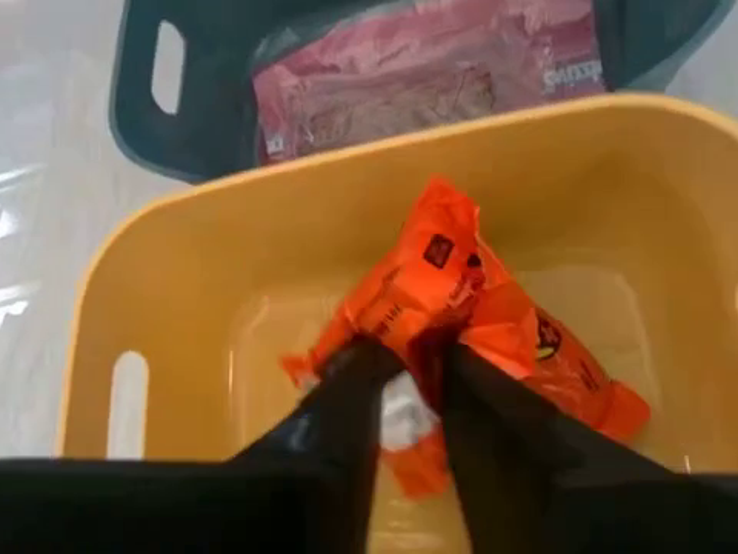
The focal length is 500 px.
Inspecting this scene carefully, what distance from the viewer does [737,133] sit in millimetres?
90

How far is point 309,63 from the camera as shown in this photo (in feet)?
0.583

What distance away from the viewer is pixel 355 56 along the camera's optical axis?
0.173 metres

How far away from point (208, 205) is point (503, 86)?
9.8cm

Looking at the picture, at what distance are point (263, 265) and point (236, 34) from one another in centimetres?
10.3

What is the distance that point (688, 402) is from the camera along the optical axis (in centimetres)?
12.4

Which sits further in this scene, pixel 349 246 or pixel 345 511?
pixel 349 246

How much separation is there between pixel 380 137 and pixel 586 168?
0.240ft

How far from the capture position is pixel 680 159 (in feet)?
0.328

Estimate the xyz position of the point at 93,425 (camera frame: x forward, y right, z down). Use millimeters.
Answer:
(120, -69, 37)

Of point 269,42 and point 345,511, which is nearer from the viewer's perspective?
point 345,511

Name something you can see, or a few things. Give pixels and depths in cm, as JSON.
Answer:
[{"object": "orange candy", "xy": [445, 263], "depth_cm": 10.3}, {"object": "yellow tray", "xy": [160, 293], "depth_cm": 14.0}]

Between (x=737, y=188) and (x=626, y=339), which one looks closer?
(x=737, y=188)

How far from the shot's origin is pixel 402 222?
0.439ft

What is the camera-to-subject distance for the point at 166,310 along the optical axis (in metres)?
0.143

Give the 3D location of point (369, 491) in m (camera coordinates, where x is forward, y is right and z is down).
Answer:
(0.079, 0.000, 0.034)

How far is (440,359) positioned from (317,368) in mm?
29

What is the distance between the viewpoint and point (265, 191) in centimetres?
12.2
